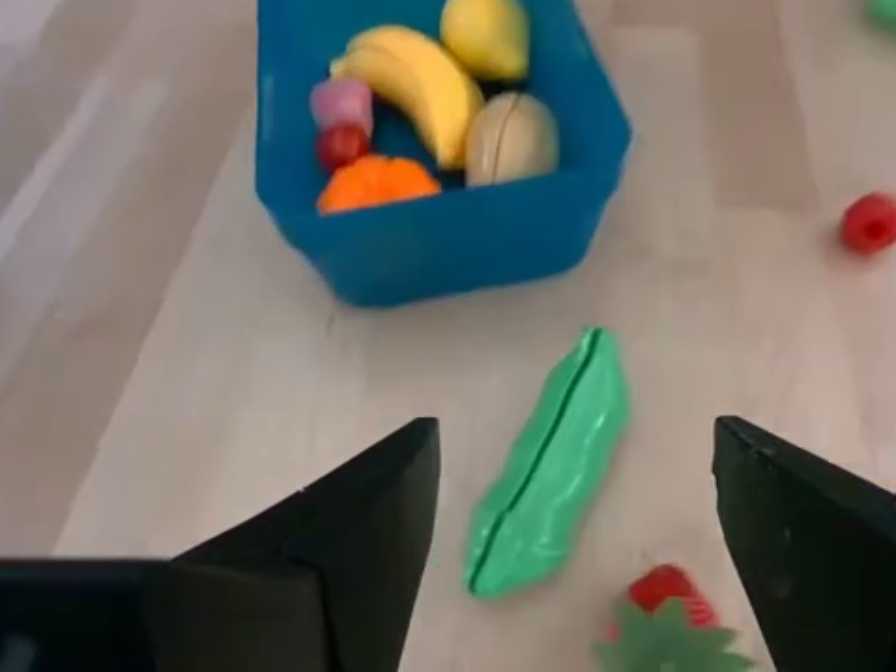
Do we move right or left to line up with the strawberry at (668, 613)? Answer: Right.
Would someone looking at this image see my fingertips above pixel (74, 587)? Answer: Yes.
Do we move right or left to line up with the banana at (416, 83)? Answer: Left.
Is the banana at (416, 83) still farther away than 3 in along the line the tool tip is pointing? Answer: Yes.
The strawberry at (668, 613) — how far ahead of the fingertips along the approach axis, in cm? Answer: 3.2 cm.
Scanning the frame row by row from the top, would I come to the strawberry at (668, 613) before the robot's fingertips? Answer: No.
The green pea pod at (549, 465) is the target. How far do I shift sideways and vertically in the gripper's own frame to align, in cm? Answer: 0.3 cm to the right, 4.4 cm down.
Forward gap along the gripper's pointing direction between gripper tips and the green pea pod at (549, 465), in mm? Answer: 66 mm.
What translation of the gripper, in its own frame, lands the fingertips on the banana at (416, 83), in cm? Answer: 5.0 cm to the left, 7.2 cm up, 19.5 cm forward.
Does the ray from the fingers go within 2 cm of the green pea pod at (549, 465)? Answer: No.
